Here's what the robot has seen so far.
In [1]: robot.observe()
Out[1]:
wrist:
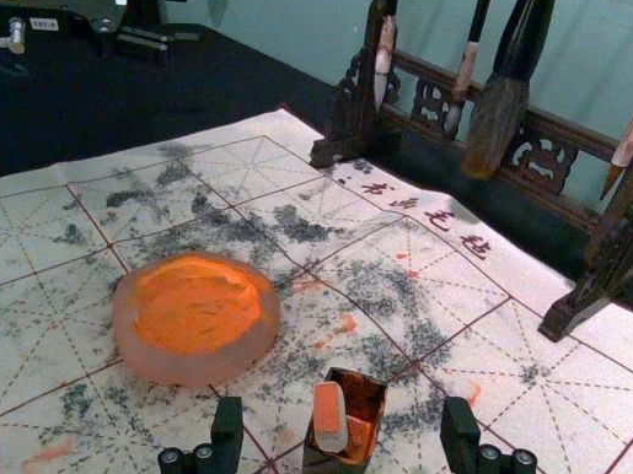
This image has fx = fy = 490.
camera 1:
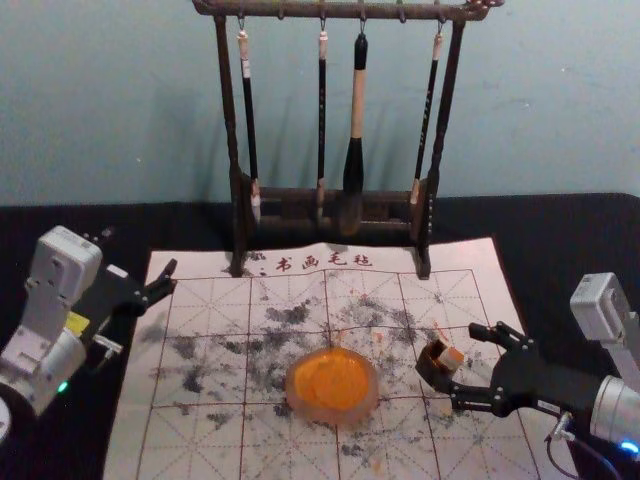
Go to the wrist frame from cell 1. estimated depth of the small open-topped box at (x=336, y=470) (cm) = 19.3
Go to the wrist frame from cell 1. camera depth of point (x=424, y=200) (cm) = 40.3
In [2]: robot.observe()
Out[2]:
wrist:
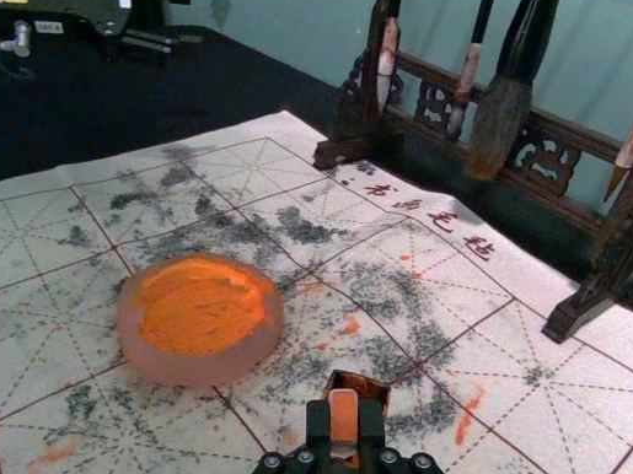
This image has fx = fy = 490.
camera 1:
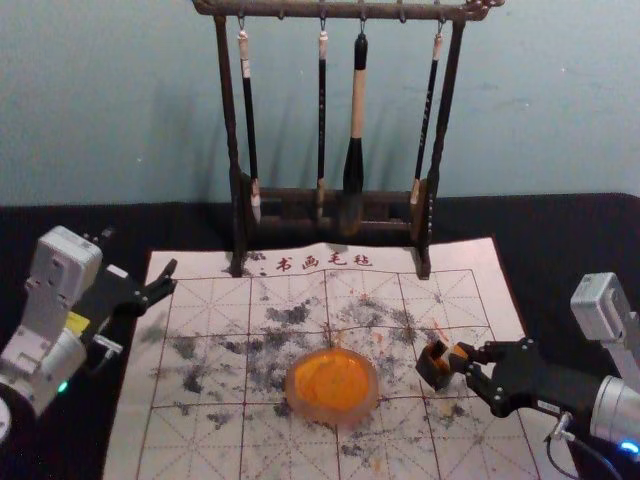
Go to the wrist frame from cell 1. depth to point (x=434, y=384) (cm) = 25.9
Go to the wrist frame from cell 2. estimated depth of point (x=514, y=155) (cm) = 33.3
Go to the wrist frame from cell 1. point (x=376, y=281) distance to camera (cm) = 31.7
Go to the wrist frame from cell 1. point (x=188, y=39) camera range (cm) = 37.7
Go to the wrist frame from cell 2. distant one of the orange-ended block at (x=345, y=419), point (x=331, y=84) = point (x=331, y=84)
